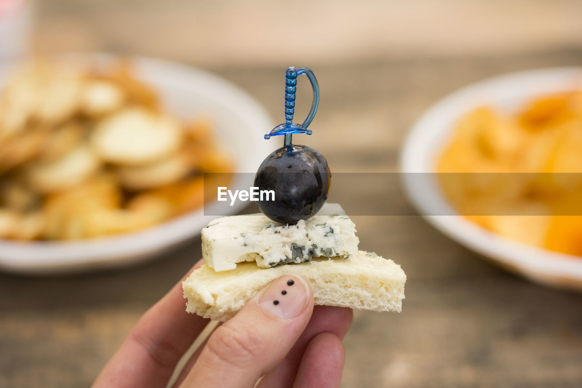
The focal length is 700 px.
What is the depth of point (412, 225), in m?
0.39
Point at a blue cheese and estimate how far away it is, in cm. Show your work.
Position in the image: (278, 239)
Endpoints: (202, 245), (354, 232)
Size in pixels = sqrt((354 - 202)^2 + (245 - 232)^2) = 153 px
Actual size: about 4.5 cm
Distance from the camera = focal length * actual size / size in pixels = 700 * 4.5 / 153 = 20.6 cm
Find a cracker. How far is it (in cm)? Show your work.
Position in the image: (136, 137)
Endpoints: (91, 140), (182, 134)
Size in pixels = sqrt((182 - 91)^2 + (140 - 134)^2) = 91 px
Actual size: about 4.8 cm
Distance from the camera = focal length * actual size / size in pixels = 700 * 4.8 / 91 = 36.9 cm
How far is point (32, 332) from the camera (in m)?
0.34
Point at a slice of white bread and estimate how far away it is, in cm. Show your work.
Position in the image: (320, 273)
Endpoints: (184, 290), (405, 278)
Size in pixels = sqrt((405 - 184)^2 + (290 - 278)^2) = 221 px
Actual size: about 6.6 cm
Distance from the camera = focal length * actual size / size in pixels = 700 * 6.6 / 221 = 20.9 cm
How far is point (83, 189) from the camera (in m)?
0.35
